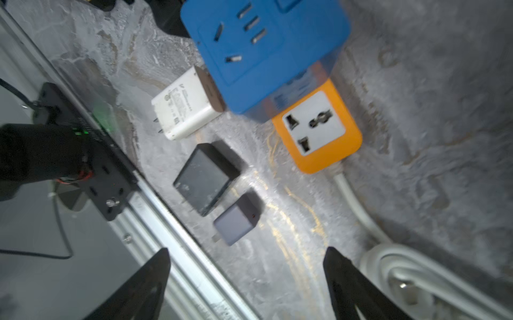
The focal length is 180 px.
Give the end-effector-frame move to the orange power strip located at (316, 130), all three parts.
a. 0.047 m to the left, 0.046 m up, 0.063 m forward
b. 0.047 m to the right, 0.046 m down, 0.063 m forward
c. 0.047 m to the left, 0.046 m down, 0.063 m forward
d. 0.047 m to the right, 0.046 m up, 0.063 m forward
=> d
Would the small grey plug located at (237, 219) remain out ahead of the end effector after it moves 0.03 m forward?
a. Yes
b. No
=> a
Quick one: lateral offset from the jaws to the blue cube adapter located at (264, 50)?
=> 0.006 m to the right
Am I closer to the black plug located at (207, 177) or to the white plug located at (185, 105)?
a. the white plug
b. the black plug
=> b
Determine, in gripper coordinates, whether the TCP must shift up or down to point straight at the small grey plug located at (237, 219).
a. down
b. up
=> a
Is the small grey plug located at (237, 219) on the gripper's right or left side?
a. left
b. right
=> a
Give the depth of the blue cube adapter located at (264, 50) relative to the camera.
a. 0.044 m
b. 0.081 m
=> b
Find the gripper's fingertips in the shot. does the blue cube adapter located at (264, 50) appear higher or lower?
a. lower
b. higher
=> b
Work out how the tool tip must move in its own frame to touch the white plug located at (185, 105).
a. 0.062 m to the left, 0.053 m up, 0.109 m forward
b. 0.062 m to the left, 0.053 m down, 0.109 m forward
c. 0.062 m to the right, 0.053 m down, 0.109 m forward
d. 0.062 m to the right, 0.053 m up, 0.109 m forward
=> a
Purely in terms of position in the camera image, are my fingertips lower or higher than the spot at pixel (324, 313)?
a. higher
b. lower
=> a
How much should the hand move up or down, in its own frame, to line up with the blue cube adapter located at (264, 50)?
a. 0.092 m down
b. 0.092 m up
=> b
